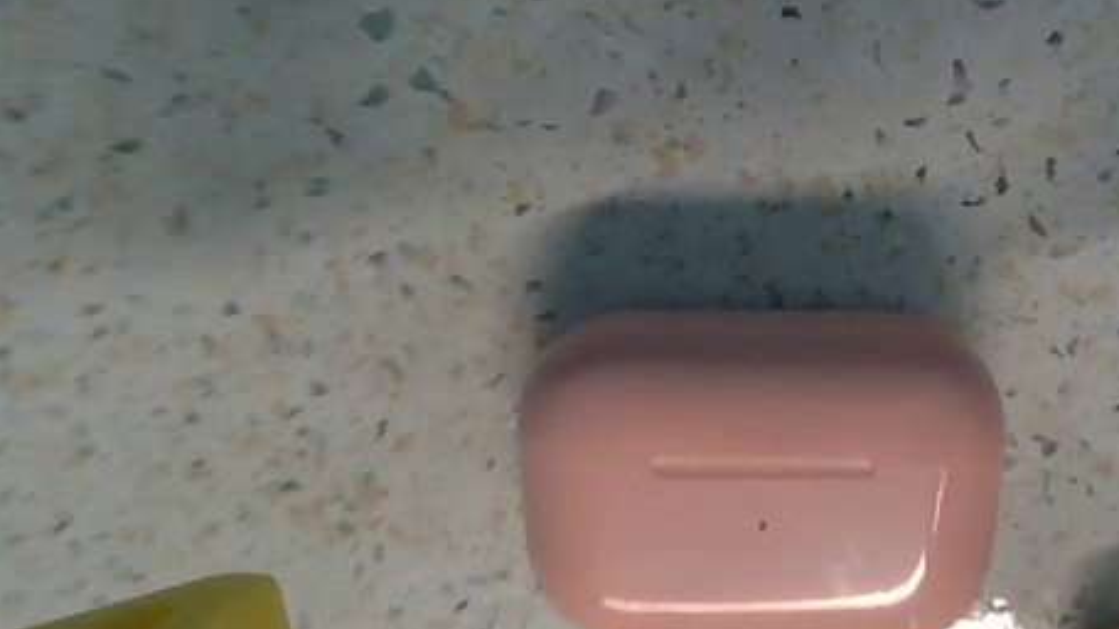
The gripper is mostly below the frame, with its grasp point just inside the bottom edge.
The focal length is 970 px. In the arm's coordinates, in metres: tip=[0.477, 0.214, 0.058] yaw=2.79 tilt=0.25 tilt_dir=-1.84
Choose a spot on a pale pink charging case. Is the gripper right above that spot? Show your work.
Pale pink charging case: pixel (748, 477)
Going straight down, the gripper lands at: (723, 520)
Gap right in the picture ≈ 0.003 m
Gap up in the picture ≈ 0.005 m
Picture right, in the arm's axes = (cos(yaw), sin(yaw)) = (cos(2.79), sin(2.79)) = (-0.939, 0.344)
Picture up, in the arm's axes = (-sin(yaw), cos(yaw)) = (-0.344, -0.939)
Move = gap right × picture right + gap up × picture up = 0.003 × (-0.939, 0.344) + 0.005 × (-0.344, -0.939) = (-0.005, -0.004) m
Goal = tip + move = (0.477, 0.214) + (-0.005, -0.004) = (0.472, 0.210) m
Distance to move = √((-0.005)² + (-0.004)²) = 0.006 m
Lined up (within 0.02 m)? 0.006 < 0.02, so yes
